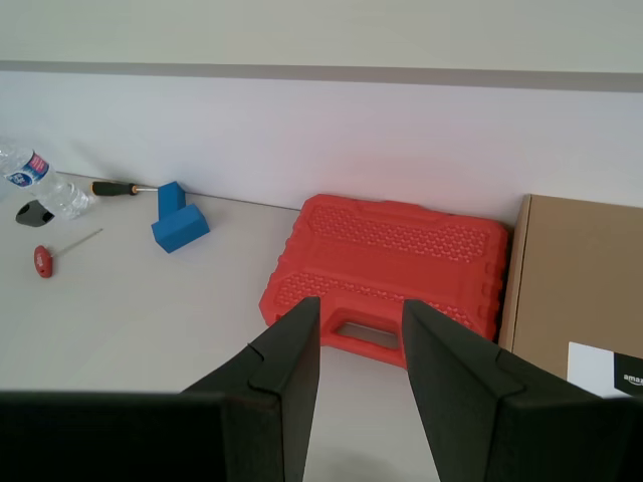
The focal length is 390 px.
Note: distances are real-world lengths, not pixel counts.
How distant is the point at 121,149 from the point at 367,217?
1.261ft

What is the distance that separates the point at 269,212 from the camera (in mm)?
573

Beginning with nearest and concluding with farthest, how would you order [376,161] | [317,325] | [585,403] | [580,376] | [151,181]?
[585,403]
[317,325]
[580,376]
[376,161]
[151,181]

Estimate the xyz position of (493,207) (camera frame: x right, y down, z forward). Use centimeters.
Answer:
(18.4, -4.0, 42.9)

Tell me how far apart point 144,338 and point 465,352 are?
507 millimetres

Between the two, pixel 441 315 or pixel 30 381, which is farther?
pixel 30 381

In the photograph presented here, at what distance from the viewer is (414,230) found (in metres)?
0.445

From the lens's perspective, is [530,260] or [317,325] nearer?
[317,325]

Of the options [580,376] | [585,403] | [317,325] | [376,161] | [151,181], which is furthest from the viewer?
[151,181]

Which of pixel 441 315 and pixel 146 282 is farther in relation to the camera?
pixel 146 282

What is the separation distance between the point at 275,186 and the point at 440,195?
0.219 m

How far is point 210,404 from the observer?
0.034m

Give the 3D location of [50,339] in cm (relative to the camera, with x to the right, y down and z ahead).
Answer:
(-37.7, 13.1, 52.1)

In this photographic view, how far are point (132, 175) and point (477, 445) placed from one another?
676 millimetres

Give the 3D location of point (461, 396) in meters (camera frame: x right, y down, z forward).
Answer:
(0.024, 0.027, 0.069)

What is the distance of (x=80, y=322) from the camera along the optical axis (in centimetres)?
52.6

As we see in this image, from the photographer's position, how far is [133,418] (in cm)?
3.4

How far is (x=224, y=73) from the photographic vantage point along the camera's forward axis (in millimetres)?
398

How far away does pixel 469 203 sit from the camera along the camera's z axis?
1.427 ft

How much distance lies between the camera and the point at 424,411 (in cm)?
8.7

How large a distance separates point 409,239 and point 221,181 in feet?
0.945

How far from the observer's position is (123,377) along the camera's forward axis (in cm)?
47.1

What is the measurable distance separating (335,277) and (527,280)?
19.3 centimetres
